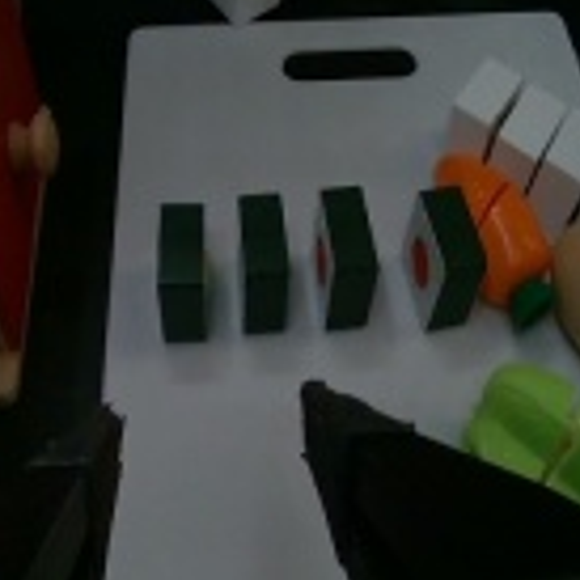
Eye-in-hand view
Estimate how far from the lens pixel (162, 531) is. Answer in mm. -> 276 millimetres
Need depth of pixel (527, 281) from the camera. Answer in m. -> 0.322 metres
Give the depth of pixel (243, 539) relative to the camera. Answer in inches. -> 10.9 inches
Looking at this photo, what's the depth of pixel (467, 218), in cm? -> 31.2 centimetres
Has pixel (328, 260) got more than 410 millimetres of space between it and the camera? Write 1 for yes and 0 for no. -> 0
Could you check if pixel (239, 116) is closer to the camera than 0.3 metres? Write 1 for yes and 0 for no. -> 0
